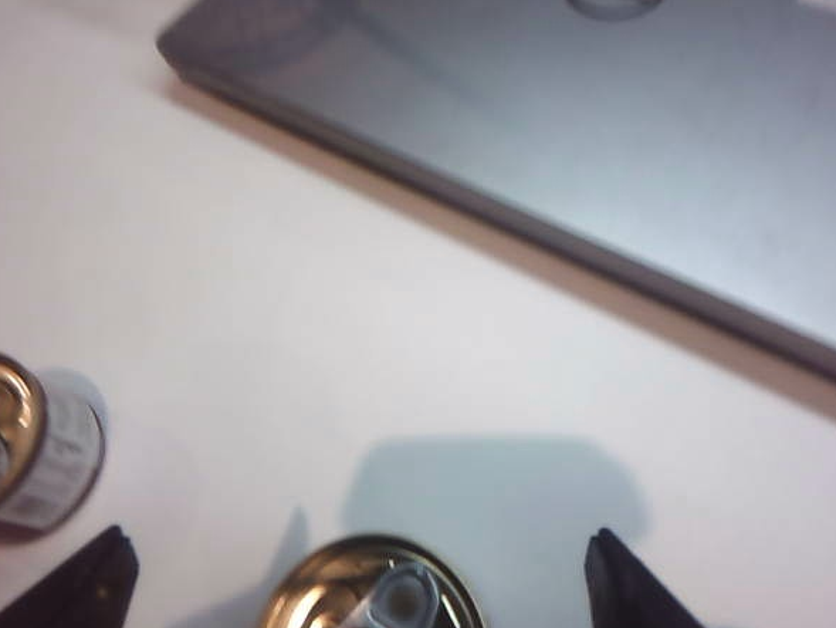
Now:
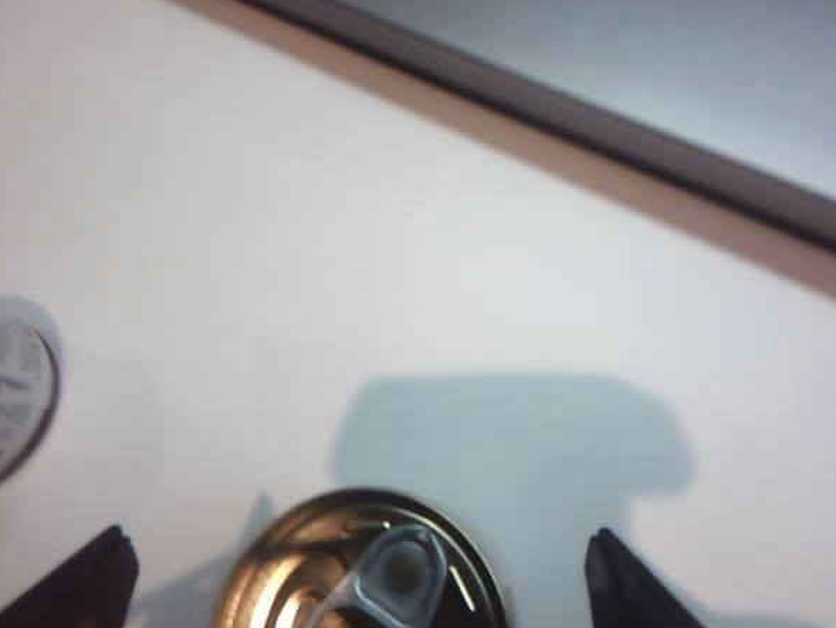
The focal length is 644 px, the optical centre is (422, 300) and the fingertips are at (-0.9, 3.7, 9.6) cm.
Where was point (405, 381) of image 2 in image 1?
[404, 444]
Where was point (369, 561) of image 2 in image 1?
[378, 593]
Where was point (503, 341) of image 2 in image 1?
[487, 412]
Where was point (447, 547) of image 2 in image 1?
[439, 581]
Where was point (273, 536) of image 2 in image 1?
[299, 573]
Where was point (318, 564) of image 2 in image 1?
[337, 595]
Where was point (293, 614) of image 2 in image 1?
out of view
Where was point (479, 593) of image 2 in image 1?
[464, 617]
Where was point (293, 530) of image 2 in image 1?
[315, 568]
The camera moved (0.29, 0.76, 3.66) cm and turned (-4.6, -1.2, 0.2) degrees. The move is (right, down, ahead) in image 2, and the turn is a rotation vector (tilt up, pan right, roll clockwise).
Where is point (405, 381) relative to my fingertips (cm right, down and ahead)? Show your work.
In image 1: (404, 444)
Lens distortion: small, but the shift is too small to rely on once the turn is undone
Depth ≈ 16.9 cm
Right of the camera = (x − centre x) × depth ÷ focal length = (405 − 422) × 16.9 ÷ 644 = -0.4 cm
Down from the camera = (y − centre y) × depth ÷ focal length = (381 − 300) × 16.9 ÷ 644 = 2.1 cm
Offset = (right, down, depth) − fingertips = (-0.4, 2.1, 16.9) − (-0.9, 3.7, 9.6) = (0.5, -1.6, 7.3) cm
If I closed now, would that point be between the fingertips? no
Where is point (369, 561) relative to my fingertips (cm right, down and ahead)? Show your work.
In image 1: (378, 593)
Lens distortion: small
With the camera's turn undone = (378, 593) rotated by (4.6, 1.2, -0.2) degrees = (394, 532)
Disparity in y = 532 − 561 = -29 px
Pixels from centre = 532 − 300 = 232 px
Depth = (focal length × move down − pixels from centre × move ahead) ÷ disparity = (644 × 0.76 − 232 × 3.66) ÷ (-29) = (489.44 − 849.12) ÷ (-29) = -359.68 ÷ (-29) = 12.4 cm
Right of the camera = (x − centre x) × depth ÷ focal length = (369 − 422) × 12.4 ÷ 644 = -1.0 cm
Down from the camera = (y − centre y) × depth ÷ focal length = (561 − 300) × 12.4 ÷ 644 = 5.0 cm
Offset = (right, down, depth) − fingertips = (-1.0, 5.0, 12.4) − (-0.9, 3.7, 9.6) = (-0.1, 1.3, 2.8) cm
If I closed now, would that point be between the fingertips? no
